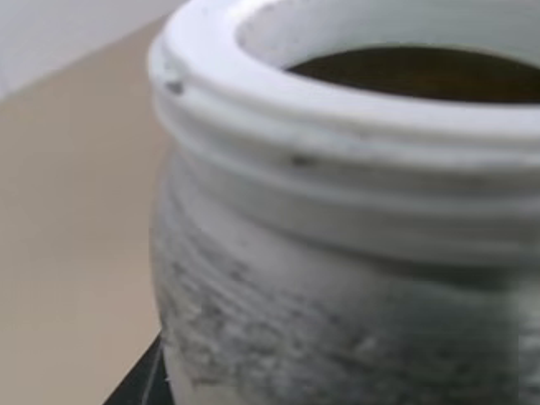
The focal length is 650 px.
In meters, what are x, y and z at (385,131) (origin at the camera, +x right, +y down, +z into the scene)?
(0.009, -0.006, 0.053)

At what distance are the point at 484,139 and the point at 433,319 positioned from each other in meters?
0.016

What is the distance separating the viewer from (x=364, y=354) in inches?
2.22

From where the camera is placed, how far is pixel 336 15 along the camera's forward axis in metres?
0.064

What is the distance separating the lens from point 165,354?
61mm

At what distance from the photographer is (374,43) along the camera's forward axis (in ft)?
0.217

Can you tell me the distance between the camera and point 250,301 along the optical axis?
0.194 ft

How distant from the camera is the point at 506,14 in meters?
0.063

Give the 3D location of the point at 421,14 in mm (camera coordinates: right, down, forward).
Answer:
(15, -19, 65)

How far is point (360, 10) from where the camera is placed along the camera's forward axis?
6.5 cm

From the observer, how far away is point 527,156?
52mm

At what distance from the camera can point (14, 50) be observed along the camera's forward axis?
0.604 meters

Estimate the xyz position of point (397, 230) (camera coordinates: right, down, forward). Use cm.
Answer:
(1.1, 0.2, 5.5)
